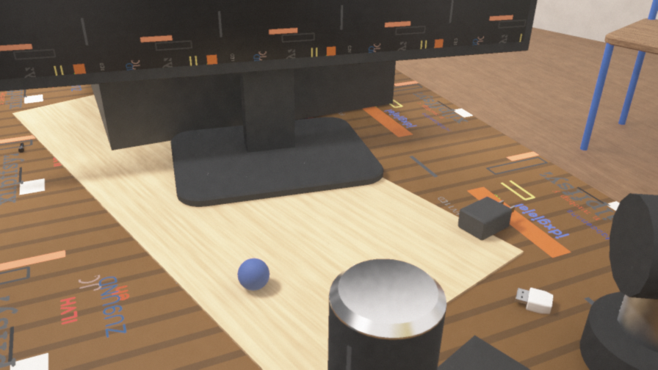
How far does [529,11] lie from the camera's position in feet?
2.146

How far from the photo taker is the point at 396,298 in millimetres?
254

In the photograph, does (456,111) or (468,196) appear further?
(456,111)

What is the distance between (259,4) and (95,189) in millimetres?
253

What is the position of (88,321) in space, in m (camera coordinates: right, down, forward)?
(-0.179, 0.101, 0.430)

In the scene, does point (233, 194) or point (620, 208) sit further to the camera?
point (233, 194)

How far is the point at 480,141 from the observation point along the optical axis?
0.715 m

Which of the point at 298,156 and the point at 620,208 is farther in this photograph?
the point at 298,156

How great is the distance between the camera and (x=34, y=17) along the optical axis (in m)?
0.517

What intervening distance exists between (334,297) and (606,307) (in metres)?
0.238

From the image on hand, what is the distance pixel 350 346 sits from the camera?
0.249 meters

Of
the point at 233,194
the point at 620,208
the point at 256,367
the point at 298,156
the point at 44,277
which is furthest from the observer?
the point at 298,156

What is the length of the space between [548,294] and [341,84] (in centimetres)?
41.5

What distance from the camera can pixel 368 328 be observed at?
0.790ft

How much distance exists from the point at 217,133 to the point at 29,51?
0.226 meters

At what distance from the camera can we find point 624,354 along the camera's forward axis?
36.2 cm

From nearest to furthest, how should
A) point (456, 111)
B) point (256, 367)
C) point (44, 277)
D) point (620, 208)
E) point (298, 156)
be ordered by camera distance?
point (620, 208) < point (256, 367) < point (44, 277) < point (298, 156) < point (456, 111)

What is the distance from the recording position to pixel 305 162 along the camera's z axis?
632 millimetres

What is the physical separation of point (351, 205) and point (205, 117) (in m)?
0.240

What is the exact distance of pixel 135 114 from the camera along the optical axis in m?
0.666

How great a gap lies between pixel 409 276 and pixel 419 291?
11 millimetres

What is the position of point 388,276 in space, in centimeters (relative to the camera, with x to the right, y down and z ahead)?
(2.8, 4.2, 26.7)

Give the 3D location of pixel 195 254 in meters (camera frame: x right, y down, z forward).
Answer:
(-0.116, 0.060, 0.500)
